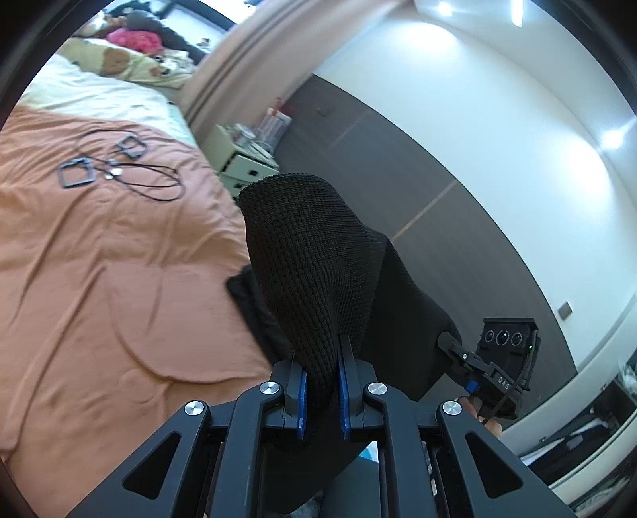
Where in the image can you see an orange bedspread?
(100, 279)

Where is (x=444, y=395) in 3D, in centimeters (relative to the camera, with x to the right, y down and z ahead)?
(70.8, 67.5, 115.6)

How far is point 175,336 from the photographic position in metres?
0.314

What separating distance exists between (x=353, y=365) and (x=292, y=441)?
39mm

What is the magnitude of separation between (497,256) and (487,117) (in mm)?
817

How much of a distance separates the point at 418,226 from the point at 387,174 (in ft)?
1.102

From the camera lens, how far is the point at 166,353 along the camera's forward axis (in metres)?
0.284

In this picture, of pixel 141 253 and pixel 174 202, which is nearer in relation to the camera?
pixel 141 253

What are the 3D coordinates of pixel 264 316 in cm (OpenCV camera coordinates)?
(-9.9, 7.0, 42.8)

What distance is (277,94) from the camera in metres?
1.257

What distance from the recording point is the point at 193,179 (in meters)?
0.560

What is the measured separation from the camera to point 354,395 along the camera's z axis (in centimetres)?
7.5

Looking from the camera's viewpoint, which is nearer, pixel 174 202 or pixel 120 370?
pixel 120 370

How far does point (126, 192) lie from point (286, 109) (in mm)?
1483

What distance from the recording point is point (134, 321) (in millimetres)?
272

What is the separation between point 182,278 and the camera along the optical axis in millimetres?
393

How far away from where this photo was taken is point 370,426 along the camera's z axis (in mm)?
65

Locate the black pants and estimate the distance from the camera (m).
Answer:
(315, 259), 0.105 m

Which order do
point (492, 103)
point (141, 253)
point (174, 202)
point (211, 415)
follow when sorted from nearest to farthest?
point (211, 415)
point (141, 253)
point (174, 202)
point (492, 103)
